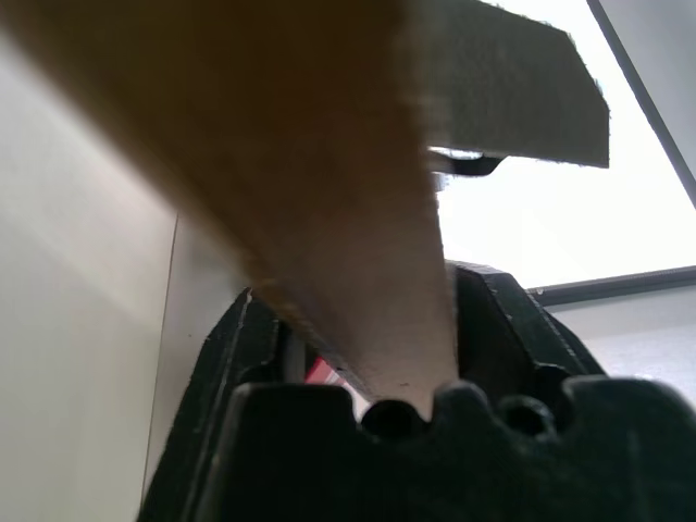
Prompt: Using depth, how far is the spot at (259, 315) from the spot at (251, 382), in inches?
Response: ~0.5in

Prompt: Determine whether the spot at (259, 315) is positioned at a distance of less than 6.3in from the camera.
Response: yes

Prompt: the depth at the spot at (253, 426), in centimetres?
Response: ~6.0cm

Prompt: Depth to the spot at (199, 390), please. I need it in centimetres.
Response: ~6.8cm

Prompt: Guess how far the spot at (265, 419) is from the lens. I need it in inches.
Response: ~2.4in

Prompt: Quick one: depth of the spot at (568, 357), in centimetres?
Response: ~6.7cm

